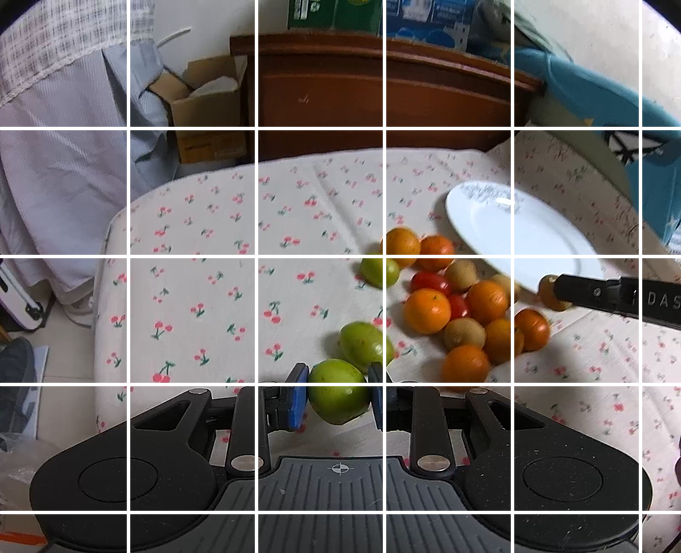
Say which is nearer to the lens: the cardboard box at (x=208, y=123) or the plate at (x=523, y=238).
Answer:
the plate
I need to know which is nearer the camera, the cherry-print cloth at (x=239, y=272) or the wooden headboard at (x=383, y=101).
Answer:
the cherry-print cloth
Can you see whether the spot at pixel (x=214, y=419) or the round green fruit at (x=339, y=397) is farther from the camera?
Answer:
the round green fruit at (x=339, y=397)
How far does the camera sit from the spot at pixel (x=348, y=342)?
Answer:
19.2 cm
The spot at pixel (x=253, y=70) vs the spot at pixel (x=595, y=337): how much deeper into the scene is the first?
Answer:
10.0 cm
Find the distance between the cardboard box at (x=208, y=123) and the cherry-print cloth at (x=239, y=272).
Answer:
39.1 cm
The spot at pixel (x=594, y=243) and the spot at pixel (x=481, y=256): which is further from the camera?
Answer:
the spot at pixel (x=594, y=243)
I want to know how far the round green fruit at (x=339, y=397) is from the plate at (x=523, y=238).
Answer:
29.9 cm
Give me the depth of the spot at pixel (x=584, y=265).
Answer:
28.8 cm
